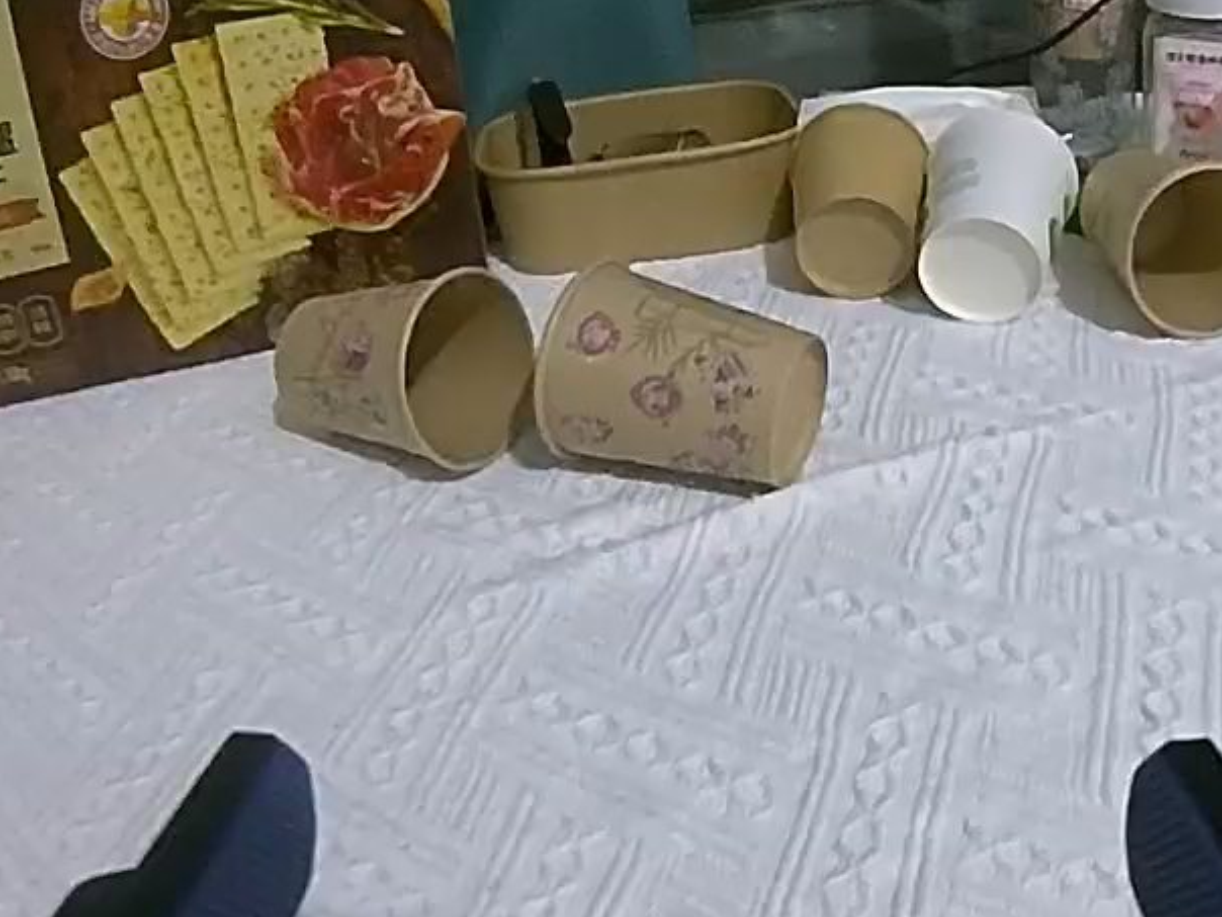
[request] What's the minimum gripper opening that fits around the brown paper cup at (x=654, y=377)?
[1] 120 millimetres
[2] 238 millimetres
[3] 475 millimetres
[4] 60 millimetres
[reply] 4
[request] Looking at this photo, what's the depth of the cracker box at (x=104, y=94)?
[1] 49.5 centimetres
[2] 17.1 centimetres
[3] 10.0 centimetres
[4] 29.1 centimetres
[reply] 1
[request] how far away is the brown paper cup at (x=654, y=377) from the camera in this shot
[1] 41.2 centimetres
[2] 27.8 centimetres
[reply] 1
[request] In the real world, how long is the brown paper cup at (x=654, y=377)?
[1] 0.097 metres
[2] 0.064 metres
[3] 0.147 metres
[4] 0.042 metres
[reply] 1
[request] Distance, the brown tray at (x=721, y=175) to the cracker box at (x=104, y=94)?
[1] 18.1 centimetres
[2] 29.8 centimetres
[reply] 2
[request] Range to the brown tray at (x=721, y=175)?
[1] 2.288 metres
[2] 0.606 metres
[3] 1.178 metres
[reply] 2
